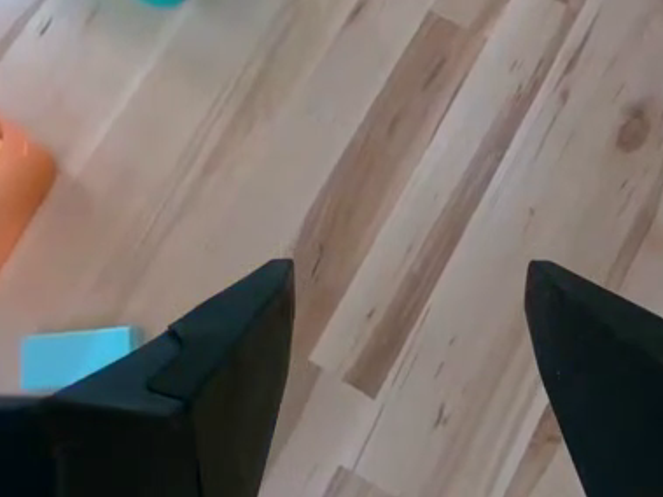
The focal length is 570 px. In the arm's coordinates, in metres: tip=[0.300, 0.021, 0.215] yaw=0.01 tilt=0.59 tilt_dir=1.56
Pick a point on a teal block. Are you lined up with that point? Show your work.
Teal block: at (76, 357)
Where the gripper would land: (381, 317)
Error right in the image: about -0.169 m
Error up in the image: about -0.023 m
Image right, in the arm's axes = (cos(yaw), sin(yaw)) = (cos(0.01), sin(0.01)) = (1.000, 0.010)
Image up, in the arm's axes = (-sin(yaw), cos(yaw)) = (-0.010, 1.000)
Move = error right * image right + error up * image up = -0.169 * (1.000, 0.010) + (-0.023) * (-0.010, 1.000) = (-0.169, -0.025) m
New position = tip + move = (0.300, 0.021) + (-0.169, -0.025) = (0.131, -0.004) m
Length of the move = sqrt((-0.169)^2 + (-0.025)^2) = 0.171 m
Lined up (within 0.02 m)? 0.171 >= 0.02, so no
